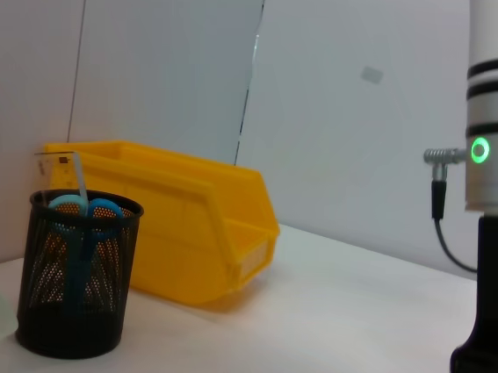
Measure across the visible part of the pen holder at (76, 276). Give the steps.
Physical size ≈ 7.4 cm
Opposite edges: (24, 268), (128, 280)
Size in the image = √((128 - 24)² + (280 - 268)²) = 105 px
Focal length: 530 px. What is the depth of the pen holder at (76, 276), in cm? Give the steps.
Depth = focal length × physical size / size in the image = 530 × 7.4 / 105 = 37.4 cm
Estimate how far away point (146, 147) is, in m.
0.634
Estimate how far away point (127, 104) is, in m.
0.652
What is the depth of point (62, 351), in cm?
37.5
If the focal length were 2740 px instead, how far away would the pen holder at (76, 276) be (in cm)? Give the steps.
Depth = focal length × physical size / size in the image = 2740 × 7.4 / 105 = 193.1 cm
